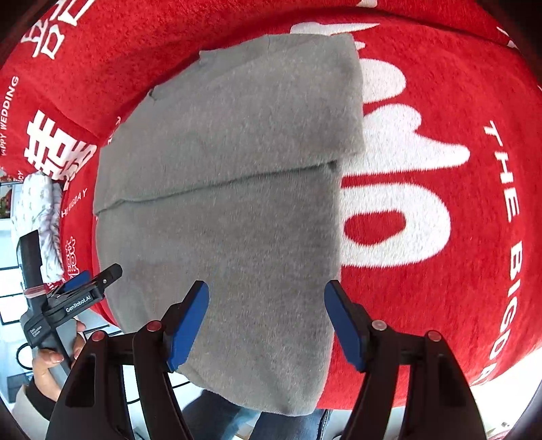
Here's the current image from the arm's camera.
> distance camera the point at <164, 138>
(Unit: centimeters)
Around 19.9cm.
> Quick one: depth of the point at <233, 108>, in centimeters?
15.6cm, roughly.
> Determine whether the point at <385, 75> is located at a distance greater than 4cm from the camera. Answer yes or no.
yes
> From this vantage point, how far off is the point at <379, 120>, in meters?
The point at <379, 120> sits about 0.109m away.
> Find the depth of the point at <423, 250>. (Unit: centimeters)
Close to 9.7cm.
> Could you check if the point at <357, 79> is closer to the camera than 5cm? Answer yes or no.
no
